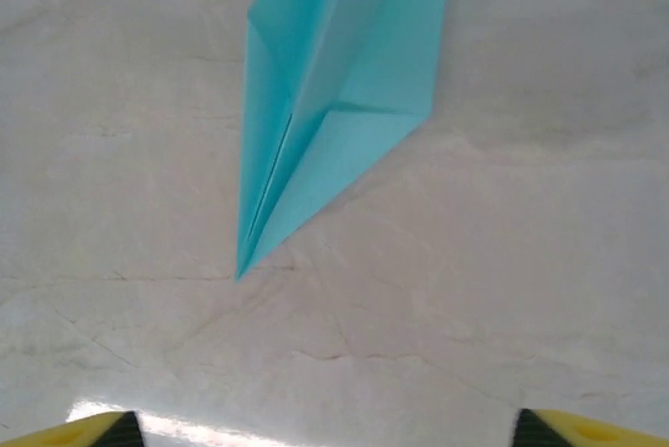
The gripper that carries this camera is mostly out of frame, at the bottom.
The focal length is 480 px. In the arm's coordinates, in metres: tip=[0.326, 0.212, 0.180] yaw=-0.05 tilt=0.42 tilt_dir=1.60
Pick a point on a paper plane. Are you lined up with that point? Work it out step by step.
Paper plane: pixel (332, 91)
Where the gripper would land: (337, 305)
Error right in the image: about -0.001 m
Error up in the image: about 0.114 m
Image right, in the arm's axes = (cos(yaw), sin(yaw)) = (cos(-0.05), sin(-0.05)) = (0.999, -0.050)
Image up, in the arm's axes = (-sin(yaw), cos(yaw)) = (0.050, 0.999)
Move = error right * image right + error up * image up = -0.001 * (0.999, -0.050) + 0.114 * (0.050, 0.999) = (0.005, 0.114) m
Goal = tip + move = (0.326, 0.212) + (0.005, 0.114) = (0.331, 0.326) m
Distance to move = sqrt(0.005^2 + 0.114^2) = 0.114 m
Lined up (within 0.02 m)? 0.114 >= 0.02, so no
